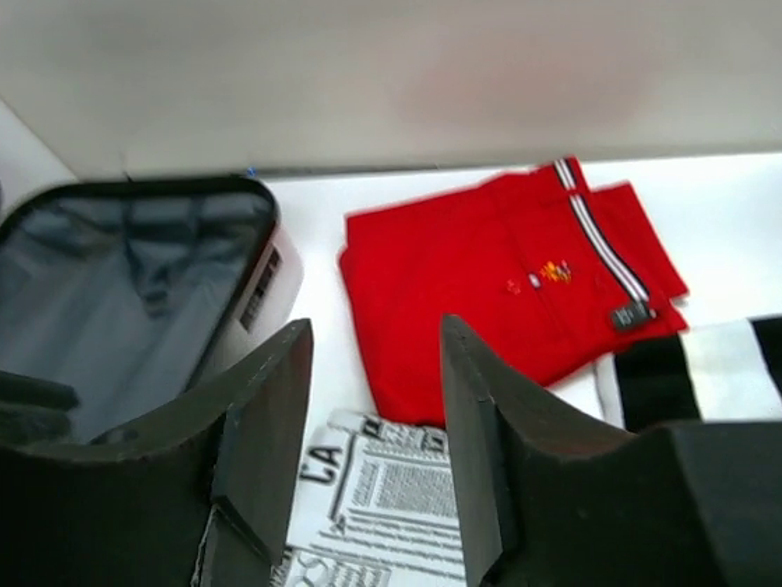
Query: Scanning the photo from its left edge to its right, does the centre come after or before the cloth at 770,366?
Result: Before
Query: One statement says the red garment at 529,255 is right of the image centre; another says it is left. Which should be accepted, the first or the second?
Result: The first
